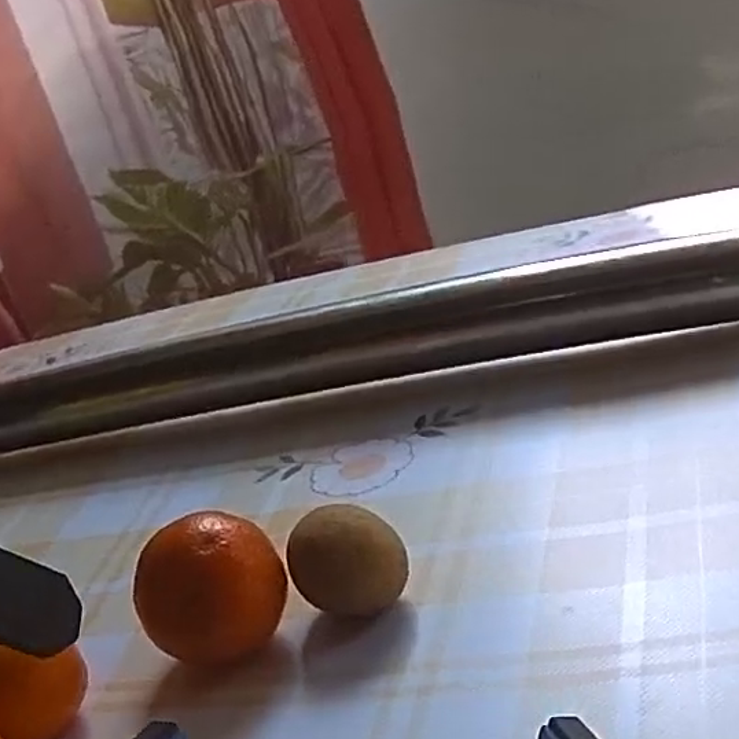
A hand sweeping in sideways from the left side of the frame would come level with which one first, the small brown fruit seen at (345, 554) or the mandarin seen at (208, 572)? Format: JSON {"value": "the mandarin"}
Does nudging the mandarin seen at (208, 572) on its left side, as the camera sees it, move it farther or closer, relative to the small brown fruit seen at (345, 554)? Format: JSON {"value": "closer"}
